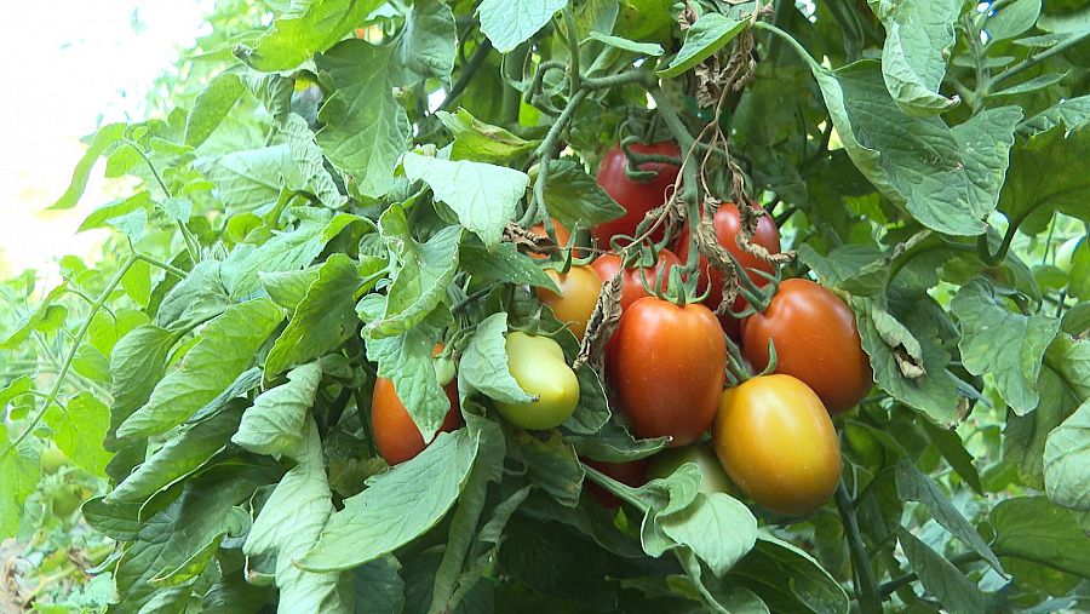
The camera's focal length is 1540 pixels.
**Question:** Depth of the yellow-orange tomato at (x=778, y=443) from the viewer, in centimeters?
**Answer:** 75.2

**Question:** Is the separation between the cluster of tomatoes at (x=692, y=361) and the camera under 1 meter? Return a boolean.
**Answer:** True

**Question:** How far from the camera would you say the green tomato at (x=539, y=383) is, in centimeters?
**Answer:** 70.0

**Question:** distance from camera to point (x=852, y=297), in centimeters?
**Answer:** 81.7

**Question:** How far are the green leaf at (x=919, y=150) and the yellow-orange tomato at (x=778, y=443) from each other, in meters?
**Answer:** 0.163

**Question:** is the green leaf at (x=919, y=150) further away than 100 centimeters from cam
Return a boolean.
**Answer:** False

